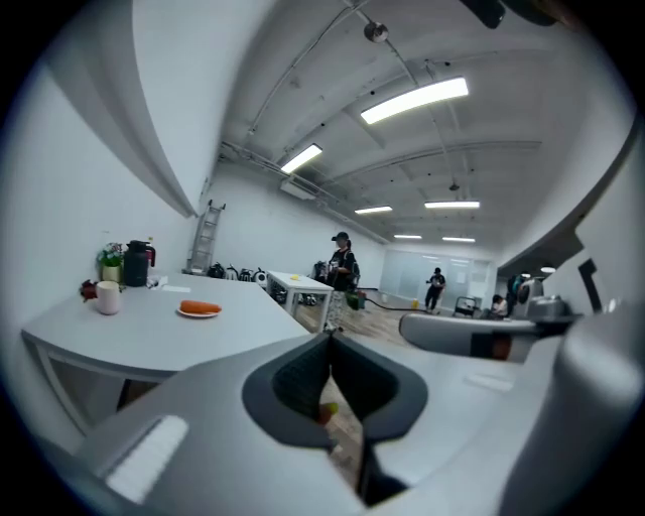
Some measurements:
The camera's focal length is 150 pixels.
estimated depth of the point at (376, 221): 5.82 m.
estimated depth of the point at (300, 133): 2.22 m.
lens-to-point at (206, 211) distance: 2.77 m.
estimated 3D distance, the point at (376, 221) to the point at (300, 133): 4.42 m.
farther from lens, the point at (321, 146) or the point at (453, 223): The point at (453, 223).
